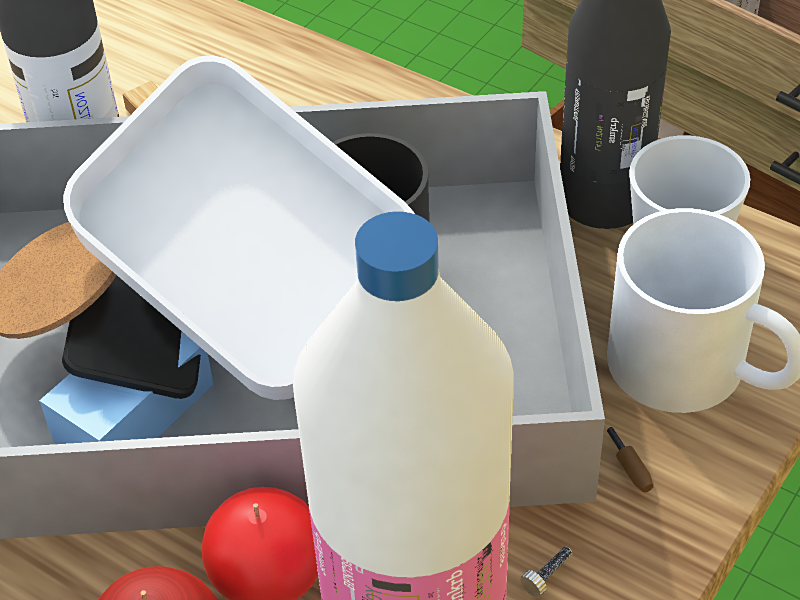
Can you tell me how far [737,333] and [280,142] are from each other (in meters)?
0.279

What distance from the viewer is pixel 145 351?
86.0cm

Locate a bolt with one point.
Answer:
[539, 578]

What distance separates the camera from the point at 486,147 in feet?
3.228

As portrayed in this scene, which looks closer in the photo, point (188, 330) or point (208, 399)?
point (188, 330)

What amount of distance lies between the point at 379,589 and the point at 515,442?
17.3 cm

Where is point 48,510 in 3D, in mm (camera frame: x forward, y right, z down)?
(820, -189, 113)

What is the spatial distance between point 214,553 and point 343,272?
0.177 metres

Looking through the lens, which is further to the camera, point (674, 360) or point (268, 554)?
point (674, 360)

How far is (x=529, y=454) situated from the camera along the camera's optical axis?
31.68 inches

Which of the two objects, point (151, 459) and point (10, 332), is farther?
point (10, 332)

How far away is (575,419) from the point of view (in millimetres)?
785

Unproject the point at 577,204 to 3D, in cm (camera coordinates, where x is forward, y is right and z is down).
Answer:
(97.5, 11.4, -6.1)

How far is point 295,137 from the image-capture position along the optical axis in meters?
0.870

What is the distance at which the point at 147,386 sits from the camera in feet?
2.779

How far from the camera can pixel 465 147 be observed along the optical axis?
38.70 inches

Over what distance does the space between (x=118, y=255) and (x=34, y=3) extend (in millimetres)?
175

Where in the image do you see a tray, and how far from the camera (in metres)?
(228, 217), 0.858 metres

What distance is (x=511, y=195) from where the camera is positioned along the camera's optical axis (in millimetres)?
1000
